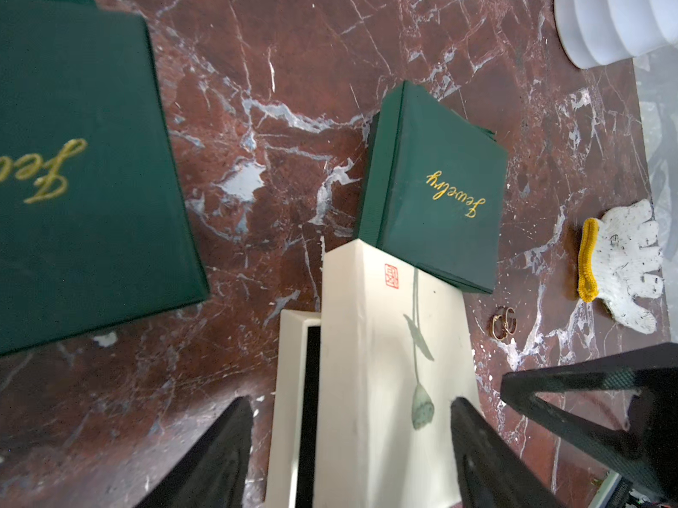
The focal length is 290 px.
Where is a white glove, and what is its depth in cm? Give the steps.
Location: (616, 258)
Opposite edges: (620, 323), (621, 207)
Apparent size = √((621 - 620)² + (323 - 207)²) = 116 px
Actual size ≈ 12.7 cm
Depth = focal length · actual size / apparent size = 290 · 12.7 / 116 = 31.8 cm
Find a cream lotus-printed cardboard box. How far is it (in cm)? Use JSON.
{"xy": [397, 368], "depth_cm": 10.4}
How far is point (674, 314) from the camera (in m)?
0.466
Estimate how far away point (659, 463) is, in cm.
13.4
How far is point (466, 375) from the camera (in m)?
0.142
